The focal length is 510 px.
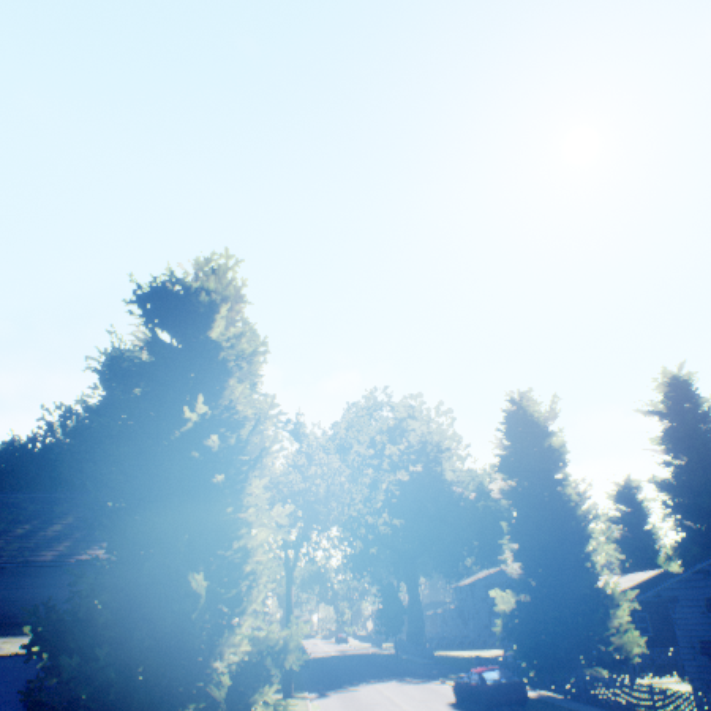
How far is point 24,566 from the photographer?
833 inches

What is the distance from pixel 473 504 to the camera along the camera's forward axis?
177 feet

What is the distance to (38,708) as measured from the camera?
10699mm

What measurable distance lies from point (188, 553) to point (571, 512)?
756 inches

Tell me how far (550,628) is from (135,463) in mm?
20180

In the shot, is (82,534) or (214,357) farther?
(82,534)

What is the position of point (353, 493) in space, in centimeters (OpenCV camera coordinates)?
(-11, 834, 2885)

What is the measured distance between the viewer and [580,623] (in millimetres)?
21086

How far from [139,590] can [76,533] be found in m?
14.5

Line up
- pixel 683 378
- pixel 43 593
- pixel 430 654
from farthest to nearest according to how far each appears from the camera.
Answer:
pixel 683 378 > pixel 430 654 > pixel 43 593

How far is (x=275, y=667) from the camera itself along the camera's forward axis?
1317cm

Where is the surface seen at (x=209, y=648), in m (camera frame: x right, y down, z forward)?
(-3.57, 7.23, 11.60)

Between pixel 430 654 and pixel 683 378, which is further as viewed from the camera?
pixel 683 378

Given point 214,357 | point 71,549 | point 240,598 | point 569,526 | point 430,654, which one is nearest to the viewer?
point 240,598

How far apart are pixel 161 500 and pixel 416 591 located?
5411cm

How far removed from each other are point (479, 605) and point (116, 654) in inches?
2603

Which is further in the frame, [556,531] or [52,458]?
[52,458]

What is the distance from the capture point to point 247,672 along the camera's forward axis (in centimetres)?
1254

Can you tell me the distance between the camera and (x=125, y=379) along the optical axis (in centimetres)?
1572

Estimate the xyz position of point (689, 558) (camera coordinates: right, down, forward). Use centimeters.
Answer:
(2805, 1728, 3998)

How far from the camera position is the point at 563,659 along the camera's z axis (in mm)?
21974

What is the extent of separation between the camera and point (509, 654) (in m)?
40.1

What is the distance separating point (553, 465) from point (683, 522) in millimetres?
28320
